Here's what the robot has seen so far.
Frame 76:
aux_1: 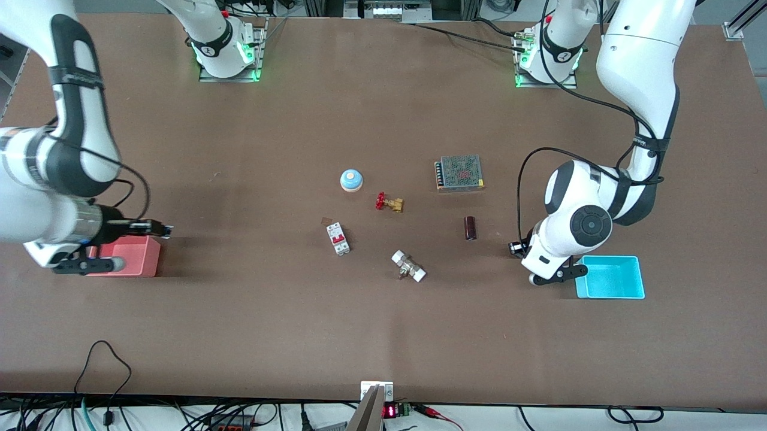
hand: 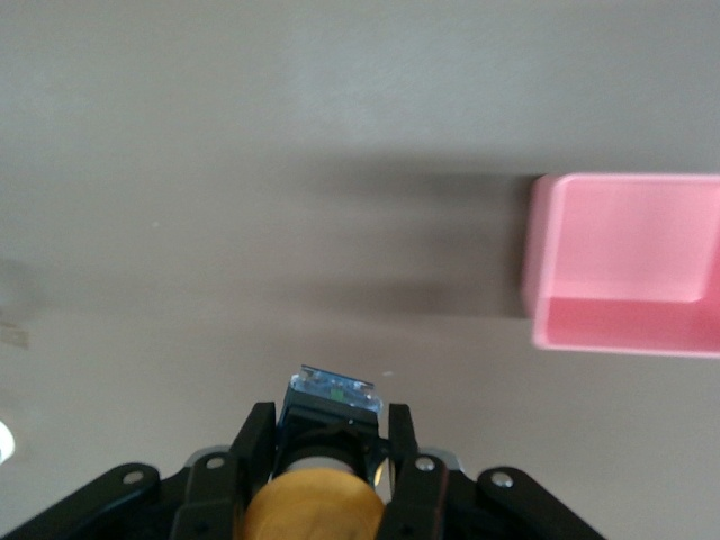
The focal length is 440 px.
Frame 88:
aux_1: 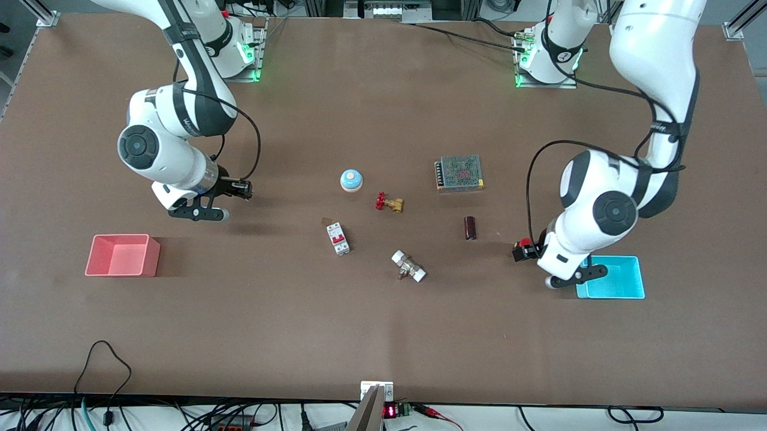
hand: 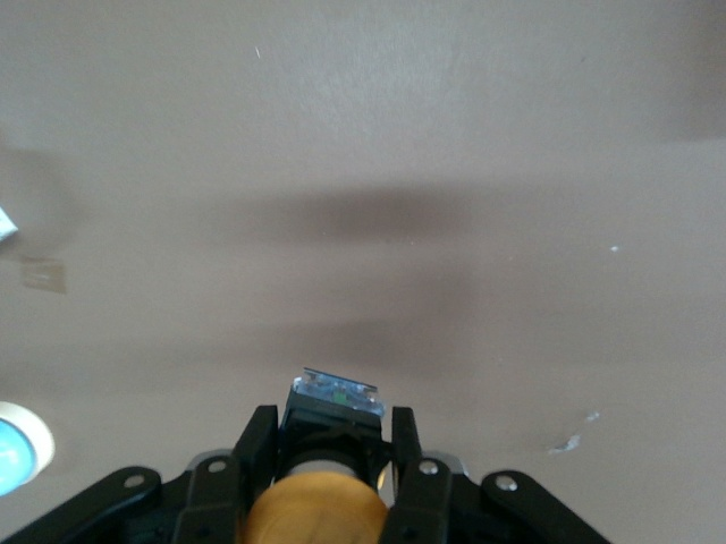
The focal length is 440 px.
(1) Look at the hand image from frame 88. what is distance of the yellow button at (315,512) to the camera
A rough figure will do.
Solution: 11 cm
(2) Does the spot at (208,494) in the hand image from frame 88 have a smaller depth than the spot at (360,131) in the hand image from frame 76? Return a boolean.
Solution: True
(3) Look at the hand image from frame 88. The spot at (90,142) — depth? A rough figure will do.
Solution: 26 cm
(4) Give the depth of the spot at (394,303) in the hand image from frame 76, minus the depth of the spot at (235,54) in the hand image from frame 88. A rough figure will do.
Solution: 12 cm
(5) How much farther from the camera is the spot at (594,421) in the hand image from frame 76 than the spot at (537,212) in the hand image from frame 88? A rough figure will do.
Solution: 12 cm
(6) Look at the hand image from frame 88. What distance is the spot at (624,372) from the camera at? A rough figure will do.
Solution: 28 cm
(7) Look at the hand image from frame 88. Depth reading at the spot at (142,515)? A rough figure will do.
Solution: 10 cm
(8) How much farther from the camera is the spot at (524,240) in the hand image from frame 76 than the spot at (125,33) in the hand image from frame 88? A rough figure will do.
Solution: 9 cm
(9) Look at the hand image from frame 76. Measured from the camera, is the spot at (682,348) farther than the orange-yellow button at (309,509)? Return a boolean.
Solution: True
